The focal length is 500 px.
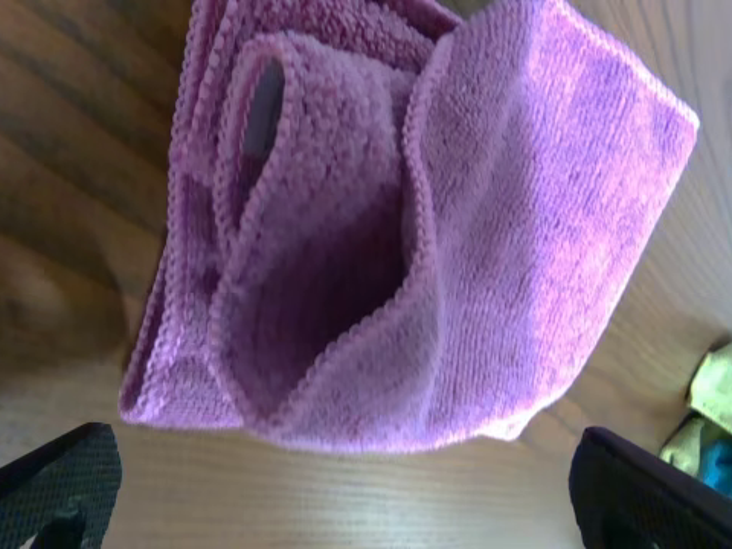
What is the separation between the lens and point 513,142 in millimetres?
124

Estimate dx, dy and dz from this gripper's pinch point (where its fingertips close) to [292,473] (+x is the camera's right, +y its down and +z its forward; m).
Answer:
(-0.018, 0.031, 0.065)

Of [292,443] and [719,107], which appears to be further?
[719,107]

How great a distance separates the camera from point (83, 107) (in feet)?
0.31

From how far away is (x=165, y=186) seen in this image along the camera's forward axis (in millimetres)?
109

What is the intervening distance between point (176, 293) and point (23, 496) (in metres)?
0.04

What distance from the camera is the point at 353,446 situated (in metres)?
0.10

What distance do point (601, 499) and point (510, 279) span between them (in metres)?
0.06

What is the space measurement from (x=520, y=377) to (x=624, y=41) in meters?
0.17

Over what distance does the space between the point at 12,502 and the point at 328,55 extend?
8.6cm

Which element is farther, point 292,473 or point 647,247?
point 647,247

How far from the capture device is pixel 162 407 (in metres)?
0.10

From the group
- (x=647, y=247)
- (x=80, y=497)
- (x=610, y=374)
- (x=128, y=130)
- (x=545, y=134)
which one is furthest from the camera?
(x=610, y=374)

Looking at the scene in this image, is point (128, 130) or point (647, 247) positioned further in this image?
point (647, 247)

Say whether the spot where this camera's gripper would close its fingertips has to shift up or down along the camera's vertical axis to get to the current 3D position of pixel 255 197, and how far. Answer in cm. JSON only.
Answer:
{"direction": "up", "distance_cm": 4.7}

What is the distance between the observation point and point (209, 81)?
93 mm

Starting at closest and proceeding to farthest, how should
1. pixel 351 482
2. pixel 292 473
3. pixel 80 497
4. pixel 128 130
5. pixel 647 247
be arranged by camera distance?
pixel 80 497 → pixel 128 130 → pixel 292 473 → pixel 351 482 → pixel 647 247

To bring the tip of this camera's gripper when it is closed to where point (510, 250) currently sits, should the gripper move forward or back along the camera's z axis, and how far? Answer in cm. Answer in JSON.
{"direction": "forward", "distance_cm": 3.4}

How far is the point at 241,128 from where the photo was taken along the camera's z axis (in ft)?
0.30

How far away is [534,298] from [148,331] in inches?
3.93

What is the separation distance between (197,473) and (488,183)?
110 mm

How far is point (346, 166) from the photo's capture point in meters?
0.09

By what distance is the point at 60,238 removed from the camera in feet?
0.32

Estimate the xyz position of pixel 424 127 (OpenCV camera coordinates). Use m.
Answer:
(0.012, -0.031, 0.104)

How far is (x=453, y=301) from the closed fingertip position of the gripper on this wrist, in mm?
45

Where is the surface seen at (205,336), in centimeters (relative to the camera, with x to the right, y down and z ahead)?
(-3.5, 1.3, 10.5)

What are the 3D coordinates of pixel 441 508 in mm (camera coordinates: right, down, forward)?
(34, 108, 229)
